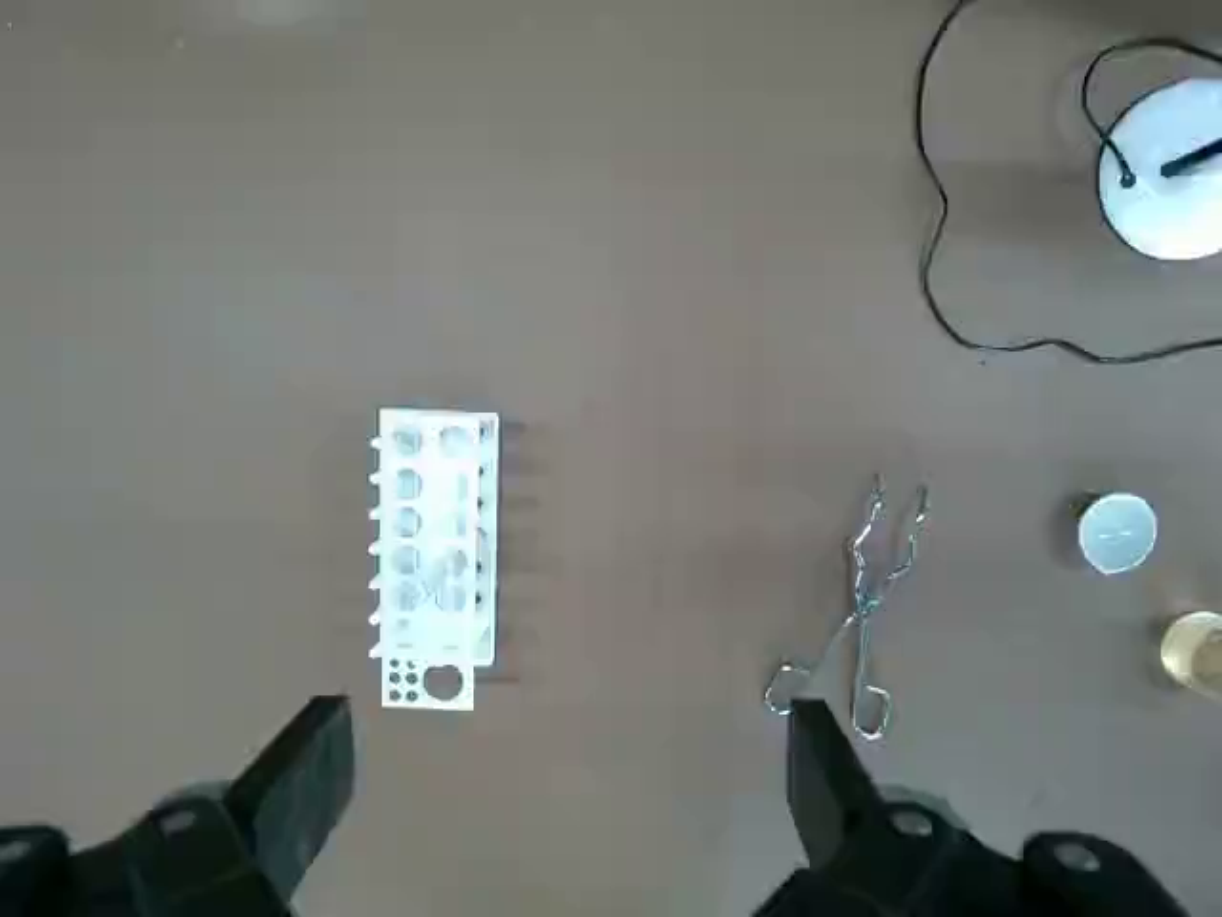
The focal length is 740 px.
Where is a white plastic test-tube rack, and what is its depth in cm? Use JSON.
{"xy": [438, 562], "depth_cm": 54.5}
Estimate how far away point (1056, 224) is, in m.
0.609
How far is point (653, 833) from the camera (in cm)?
67.1
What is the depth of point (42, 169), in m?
0.609
